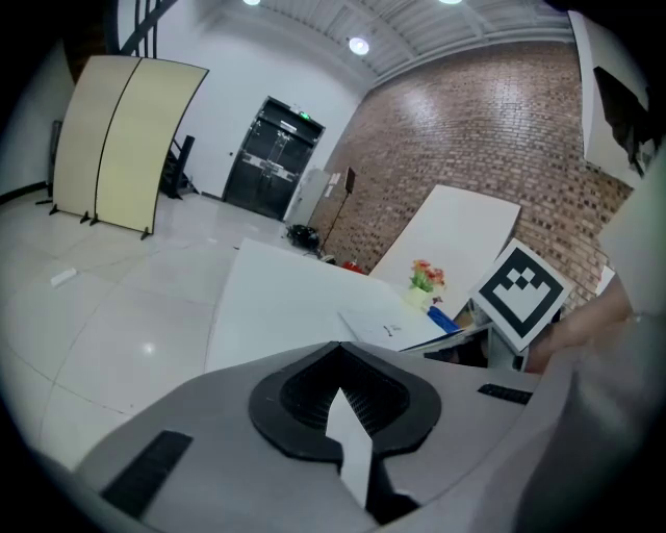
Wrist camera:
Input: What's the depth of the spot at (289, 278) in this frame? Round it.
Output: 35 cm.
Input: How far is the spot at (352, 245) from me, looking through this camera? Round it.
Output: 249 cm.
Input: So how far away from us is the spot at (468, 248) in this picture? Round it.
Output: 101 cm.
Input: At what distance from the camera does the spot at (214, 197) appear? Round it.
Output: 360 cm.
Input: depth from camera for the spot at (365, 201)
Round it.
Output: 247 cm.
Input: Q: distance between the spot at (278, 303) and the spot at (365, 201)? Round it.
Output: 255 cm.
